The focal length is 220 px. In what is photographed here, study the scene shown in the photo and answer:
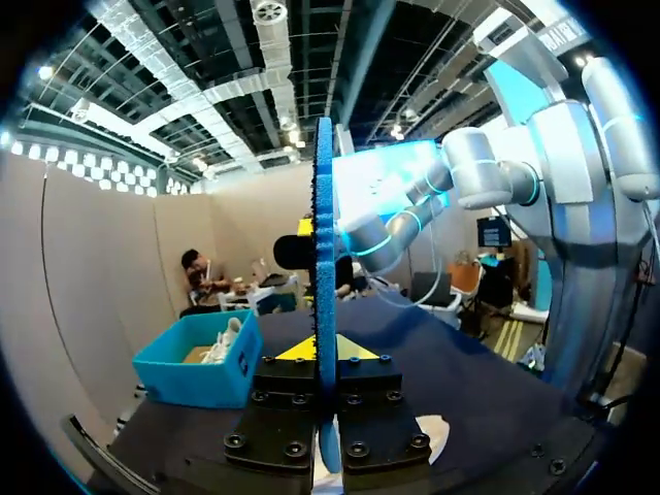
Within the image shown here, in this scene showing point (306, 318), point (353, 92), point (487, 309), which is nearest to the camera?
point (306, 318)

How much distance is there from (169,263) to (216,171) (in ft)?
16.93

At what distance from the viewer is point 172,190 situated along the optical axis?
5258 mm

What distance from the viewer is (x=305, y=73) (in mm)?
3772

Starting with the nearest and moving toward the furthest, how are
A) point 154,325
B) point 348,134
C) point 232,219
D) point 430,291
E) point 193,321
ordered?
1. point 193,321
2. point 430,291
3. point 154,325
4. point 232,219
5. point 348,134

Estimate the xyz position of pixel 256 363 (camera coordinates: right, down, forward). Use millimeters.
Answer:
(-223, 343, 589)

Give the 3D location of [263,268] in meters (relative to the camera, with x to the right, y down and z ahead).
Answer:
(-0.696, 0.170, 2.281)

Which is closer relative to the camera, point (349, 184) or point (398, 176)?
point (398, 176)

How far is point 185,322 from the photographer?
673mm

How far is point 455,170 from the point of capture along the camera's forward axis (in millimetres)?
396

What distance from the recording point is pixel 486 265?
6.404 ft

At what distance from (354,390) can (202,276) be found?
2.53 metres

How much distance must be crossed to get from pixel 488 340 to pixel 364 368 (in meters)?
2.13

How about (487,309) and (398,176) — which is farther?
(487,309)

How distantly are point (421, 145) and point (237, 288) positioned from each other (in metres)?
2.05

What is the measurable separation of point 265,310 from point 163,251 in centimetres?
136.1

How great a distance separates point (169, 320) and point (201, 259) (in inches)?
32.20

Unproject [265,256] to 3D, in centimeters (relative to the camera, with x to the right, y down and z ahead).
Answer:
(-74.1, 4.0, 251.6)

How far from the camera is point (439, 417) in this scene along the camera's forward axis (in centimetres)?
24.1

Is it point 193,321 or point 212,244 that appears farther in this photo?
point 212,244

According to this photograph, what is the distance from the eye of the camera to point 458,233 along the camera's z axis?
215.1 cm

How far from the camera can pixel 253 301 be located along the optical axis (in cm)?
163.9

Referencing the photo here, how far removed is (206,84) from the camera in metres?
2.87
